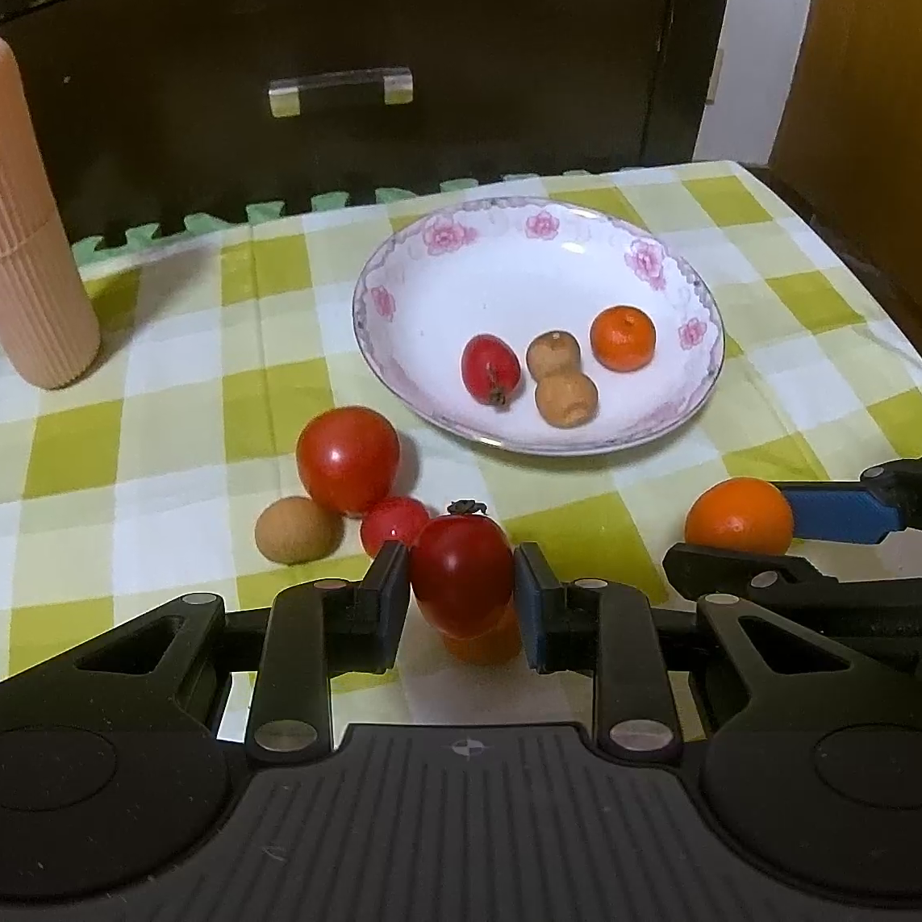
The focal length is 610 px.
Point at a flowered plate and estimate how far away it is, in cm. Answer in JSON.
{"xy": [511, 268], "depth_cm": 34.1}
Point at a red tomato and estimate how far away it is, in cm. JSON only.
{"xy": [349, 450], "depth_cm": 22.6}
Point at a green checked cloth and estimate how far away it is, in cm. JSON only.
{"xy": [116, 494], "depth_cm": 24.5}
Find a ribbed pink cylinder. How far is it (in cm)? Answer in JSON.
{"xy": [31, 323], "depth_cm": 24.1}
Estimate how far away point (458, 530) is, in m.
0.151
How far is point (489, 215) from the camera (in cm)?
34.1
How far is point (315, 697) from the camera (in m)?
0.071
